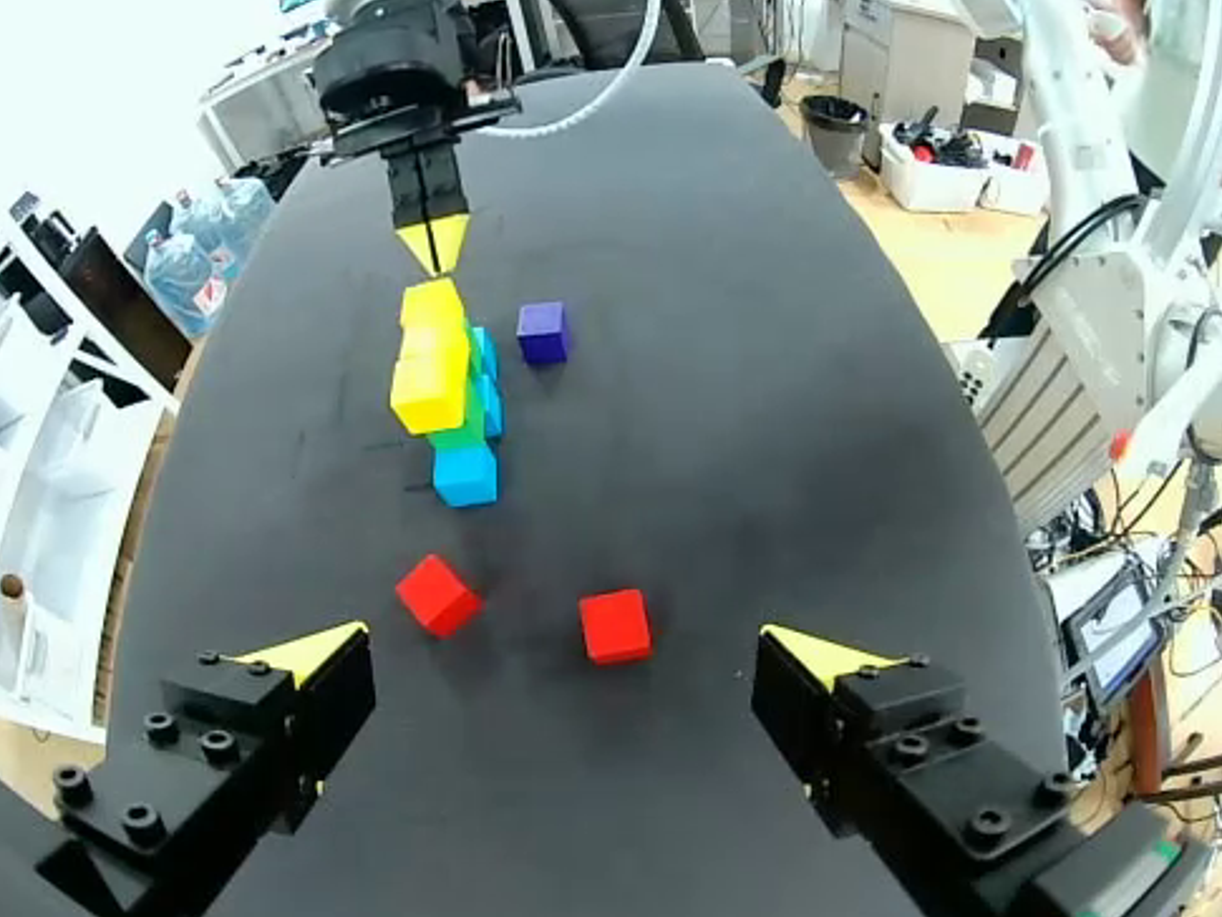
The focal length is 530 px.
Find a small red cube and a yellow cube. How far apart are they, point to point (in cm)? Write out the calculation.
Small red cube: at (613, 618), depth ≈ 24.5 cm
Yellow cube: at (427, 384), depth ≈ 26.5 cm
Difference across the image ≈ 14.8 cm
Depth difference = 26.5 - 24.5 = 2.0 cm
Distance = sqrt(difference across the image^2 + depth difference^2) = sqrt(14.8^2 + 2.0^2) = 14.9 cm
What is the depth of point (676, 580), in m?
0.278
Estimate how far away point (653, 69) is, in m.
0.654
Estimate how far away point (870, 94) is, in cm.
142.7
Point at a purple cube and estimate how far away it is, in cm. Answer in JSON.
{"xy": [545, 333], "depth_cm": 35.1}
